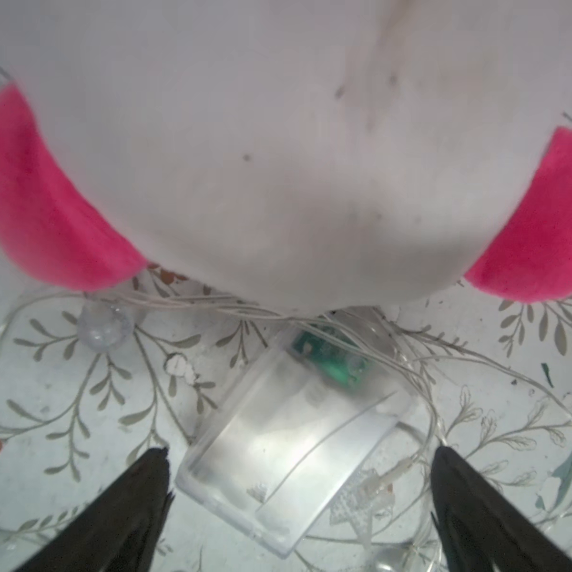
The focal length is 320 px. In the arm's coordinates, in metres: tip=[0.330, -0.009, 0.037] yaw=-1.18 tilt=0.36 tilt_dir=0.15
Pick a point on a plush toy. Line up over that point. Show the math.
Plush toy: at (325, 153)
Spot straight below the gripper: (301, 411)
Error right in the image: about -0.001 m
Error up in the image: about 0.075 m
Image right, in the arm's axes = (cos(yaw), sin(yaw)) = (cos(-1.18), sin(-1.18)) = (0.381, -0.925)
Image up, in the arm's axes = (-sin(yaw), cos(yaw)) = (0.925, 0.381)
Move = error right * image right + error up * image up = -0.001 * (0.381, -0.925) + 0.075 * (0.925, 0.381) = (0.069, 0.029) m
Goal = tip + move = (0.330, -0.009) + (0.069, 0.029) = (0.399, 0.020) m
Length of the move = sqrt(0.069^2 + 0.029^2) = 0.075 m
Lined up before the move (within 0.02 m)? 0.075 >= 0.02, so no
